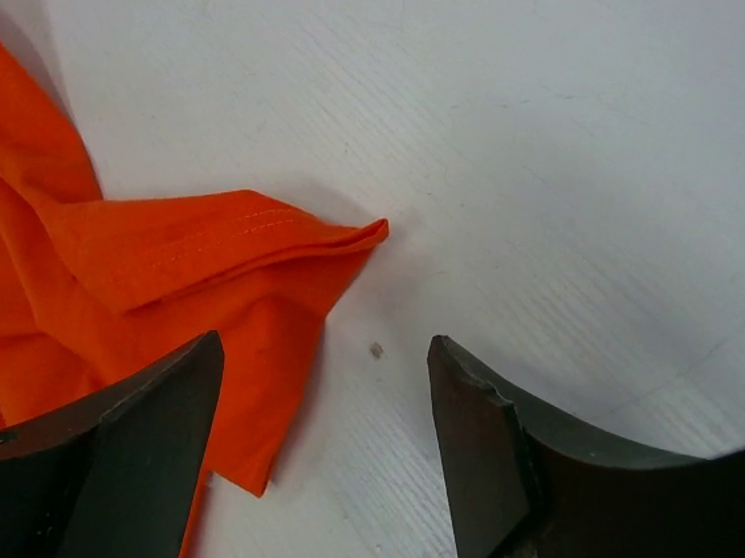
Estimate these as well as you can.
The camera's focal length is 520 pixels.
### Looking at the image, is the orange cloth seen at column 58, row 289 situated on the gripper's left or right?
left

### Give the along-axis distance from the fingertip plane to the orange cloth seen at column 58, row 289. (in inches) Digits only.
3.4

